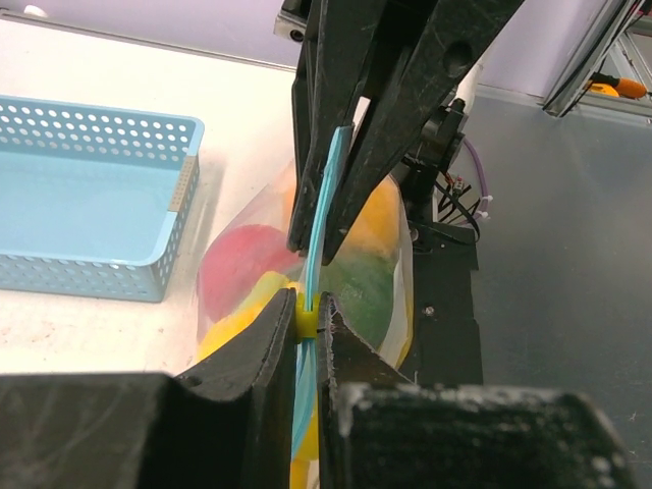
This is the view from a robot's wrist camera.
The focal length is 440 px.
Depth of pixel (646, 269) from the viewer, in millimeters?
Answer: 568mm
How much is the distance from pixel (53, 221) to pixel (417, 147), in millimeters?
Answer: 417mm
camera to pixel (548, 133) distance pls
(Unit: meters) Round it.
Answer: 0.72m
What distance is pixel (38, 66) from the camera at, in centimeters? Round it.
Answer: 66cm
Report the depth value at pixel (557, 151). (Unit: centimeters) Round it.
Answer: 69cm
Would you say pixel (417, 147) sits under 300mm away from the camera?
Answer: no
